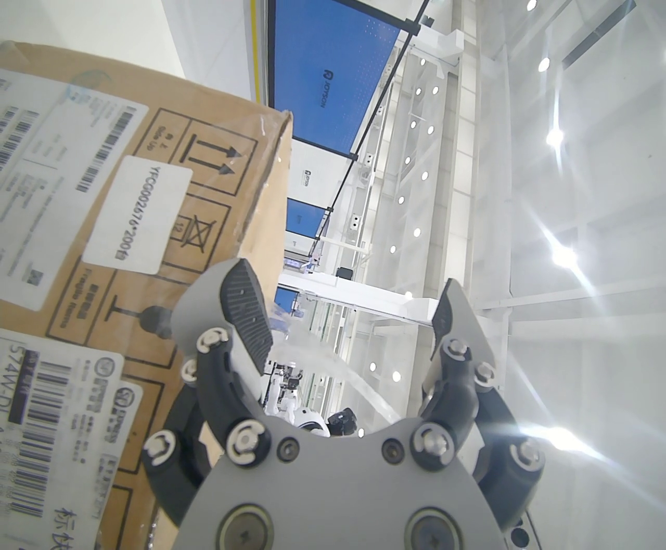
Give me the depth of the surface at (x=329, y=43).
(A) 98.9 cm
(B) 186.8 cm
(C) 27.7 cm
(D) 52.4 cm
B
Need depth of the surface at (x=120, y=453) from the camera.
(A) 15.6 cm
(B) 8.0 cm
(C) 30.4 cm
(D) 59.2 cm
B
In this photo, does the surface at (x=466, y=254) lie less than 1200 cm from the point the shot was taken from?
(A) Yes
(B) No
A
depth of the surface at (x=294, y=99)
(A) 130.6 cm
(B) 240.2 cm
B
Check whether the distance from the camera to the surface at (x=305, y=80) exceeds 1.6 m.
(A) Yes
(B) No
A
